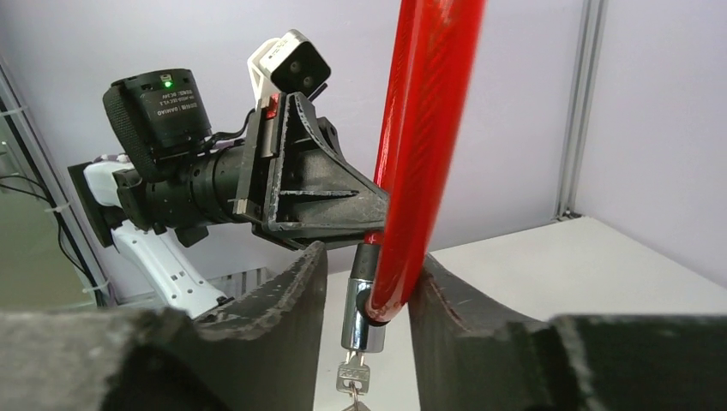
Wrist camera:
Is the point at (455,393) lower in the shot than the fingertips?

yes

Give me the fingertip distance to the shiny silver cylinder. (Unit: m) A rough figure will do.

0.07 m

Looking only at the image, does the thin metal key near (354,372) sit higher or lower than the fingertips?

lower

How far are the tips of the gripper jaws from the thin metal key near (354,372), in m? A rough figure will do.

0.09 m

